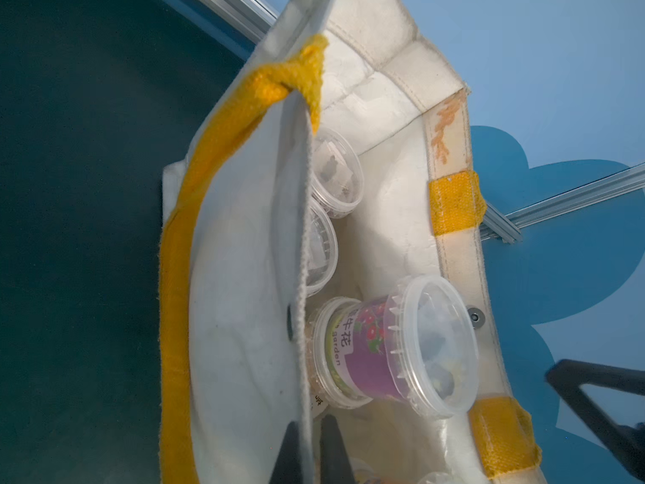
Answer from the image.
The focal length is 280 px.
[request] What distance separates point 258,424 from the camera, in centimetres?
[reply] Around 9.7 cm.
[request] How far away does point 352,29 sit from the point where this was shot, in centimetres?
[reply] Around 14.1 cm.
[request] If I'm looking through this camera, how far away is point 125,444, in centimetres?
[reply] Estimated at 20.9 cm.
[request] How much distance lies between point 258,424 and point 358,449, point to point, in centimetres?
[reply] Just about 14.4 cm.
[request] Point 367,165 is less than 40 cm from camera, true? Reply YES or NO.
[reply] YES
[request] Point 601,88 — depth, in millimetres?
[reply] Point 601,88 sits about 517 mm away.
